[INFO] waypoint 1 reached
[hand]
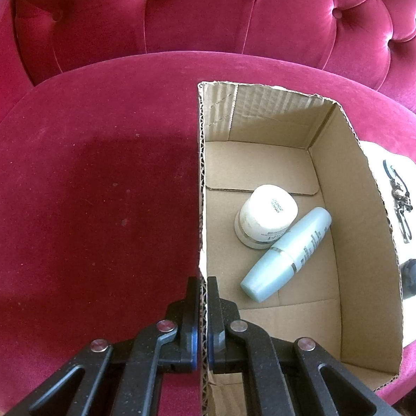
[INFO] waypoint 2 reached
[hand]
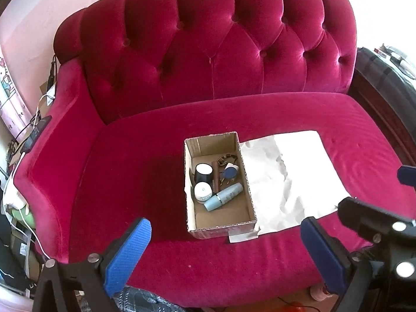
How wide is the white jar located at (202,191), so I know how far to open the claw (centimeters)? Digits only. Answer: 3.7
